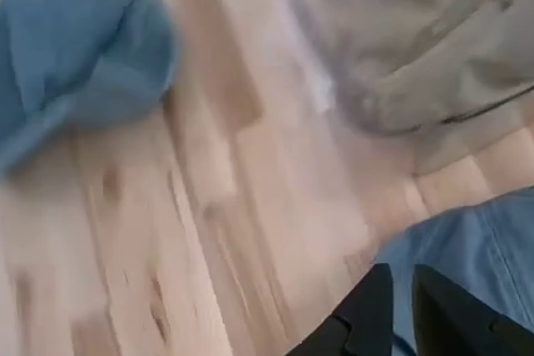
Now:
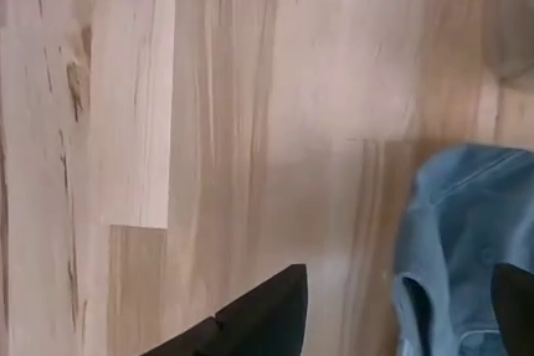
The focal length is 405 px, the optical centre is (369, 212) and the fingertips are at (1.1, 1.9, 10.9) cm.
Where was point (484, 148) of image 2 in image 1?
[422, 223]
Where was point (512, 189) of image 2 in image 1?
[451, 239]
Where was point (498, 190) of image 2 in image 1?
[444, 245]
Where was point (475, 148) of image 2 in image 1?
[415, 227]
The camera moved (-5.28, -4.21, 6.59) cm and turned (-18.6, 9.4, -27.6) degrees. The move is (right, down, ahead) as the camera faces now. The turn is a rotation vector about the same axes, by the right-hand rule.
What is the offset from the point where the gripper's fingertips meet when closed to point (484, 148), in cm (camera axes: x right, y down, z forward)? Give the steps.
In image 1: (422, 223)
Lens distortion: small
Corrected for the turn = (422, 223) rotated by (18.6, -9.4, 27.6) degrees = (379, 102)
Disparity in x = 379 - 484 = -105 px
Pixels from centre = 379 - 369 = 10 px
Depth = (focal length * move right - pixels from centre * move ahead) / disparity = (405 * (-5.28) - 10 * 6.59) / (-105) = (-2138.4 - 65.9) / (-105) = -2204.3 / (-105) = 21.0 cm
Right of the camera = (x - centre x) * depth / focal length = (484 - 369) * 21.0 / 405 = 6.0 cm
Down from the camera = (y - centre y) * depth / focal length = (148 - 212) * 21.0 / 405 = -3.3 cm
Offset = (right, down, depth) - fingertips = (6.0, -3.3, 21.0) - (1.1, 1.9, 10.9) = (4.9, -5.2, 10.1) cm
Between the fingers? no
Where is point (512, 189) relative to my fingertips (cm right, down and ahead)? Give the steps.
In image 1: (451, 239)
Lens distortion: small
Corrected for the turn = (451, 239) rotated by (18.6, -9.4, 27.6) degrees = (396, 130)
Disparity in x = 396 - 512 = -116 px
Pixels from centre = 396 - 369 = 27 px
Depth = (focal length * move right - pixels from centre * move ahead) / disparity = (405 * (-5.28) - 27 * 6.59) / (-116) = (-2138.4 - 177.93) / (-116) = -2316.33 / (-116) = 20.0 cm
Right of the camera = (x - centre x) * depth / focal length = (512 - 369) * 20.0 / 405 = 7.1 cm
Down from the camera = (y - centre y) * depth / focal length = (189 - 212) * 20.0 / 405 = -1.1 cm
Offset = (right, down, depth) - fingertips = (7.1, -1.1, 20.0) - (1.1, 1.9, 10.9) = (6.0, -3.0, 9.1) cm
Between the fingers? no
